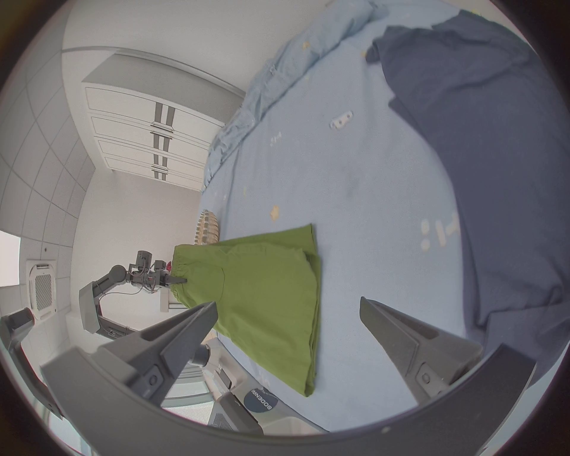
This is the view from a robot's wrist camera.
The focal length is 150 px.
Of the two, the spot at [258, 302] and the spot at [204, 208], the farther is the spot at [204, 208].
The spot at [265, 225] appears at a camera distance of 37.4 centimetres.
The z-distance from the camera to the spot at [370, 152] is 19.5 centimetres.
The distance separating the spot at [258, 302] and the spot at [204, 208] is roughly 96.1 centimetres.
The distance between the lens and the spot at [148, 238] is 222.3 centimetres.
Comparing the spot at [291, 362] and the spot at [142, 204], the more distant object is the spot at [142, 204].
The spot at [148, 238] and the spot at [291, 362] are 318.5 centimetres apart.
